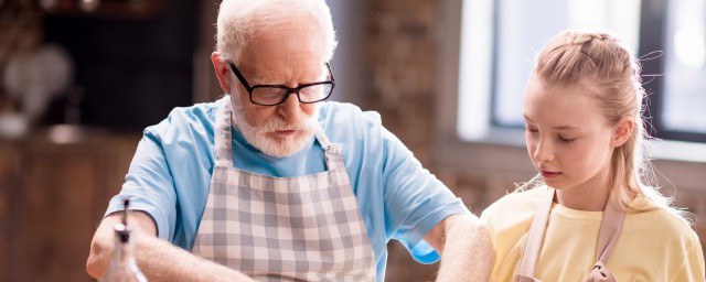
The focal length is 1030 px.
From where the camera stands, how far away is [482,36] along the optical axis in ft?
14.6

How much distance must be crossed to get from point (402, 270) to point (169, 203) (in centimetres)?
283

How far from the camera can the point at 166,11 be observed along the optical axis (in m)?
5.26

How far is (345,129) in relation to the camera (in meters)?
2.09

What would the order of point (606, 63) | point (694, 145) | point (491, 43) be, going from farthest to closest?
point (491, 43), point (694, 145), point (606, 63)

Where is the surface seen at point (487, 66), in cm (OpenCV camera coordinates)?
(58, -32, 448)

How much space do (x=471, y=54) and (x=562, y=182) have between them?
2702 mm

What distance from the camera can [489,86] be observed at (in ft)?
14.7

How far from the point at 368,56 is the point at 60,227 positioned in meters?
1.62

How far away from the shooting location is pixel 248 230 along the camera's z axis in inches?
75.8

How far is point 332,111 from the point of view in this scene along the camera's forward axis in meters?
2.14

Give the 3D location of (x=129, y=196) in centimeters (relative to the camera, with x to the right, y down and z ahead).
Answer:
(-40, 10, 183)

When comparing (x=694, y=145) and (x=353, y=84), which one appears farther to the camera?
(x=353, y=84)

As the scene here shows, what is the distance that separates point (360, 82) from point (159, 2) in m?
1.20

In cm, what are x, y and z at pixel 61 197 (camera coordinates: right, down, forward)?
(-133, 26, 470)

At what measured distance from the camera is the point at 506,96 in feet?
14.8

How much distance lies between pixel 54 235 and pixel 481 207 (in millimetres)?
1955

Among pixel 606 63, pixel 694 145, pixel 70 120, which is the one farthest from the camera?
pixel 70 120

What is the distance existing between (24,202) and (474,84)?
6.86ft

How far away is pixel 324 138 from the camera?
2.06 m

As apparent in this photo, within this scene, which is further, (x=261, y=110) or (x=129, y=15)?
(x=129, y=15)

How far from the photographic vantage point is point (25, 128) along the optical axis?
4895 mm
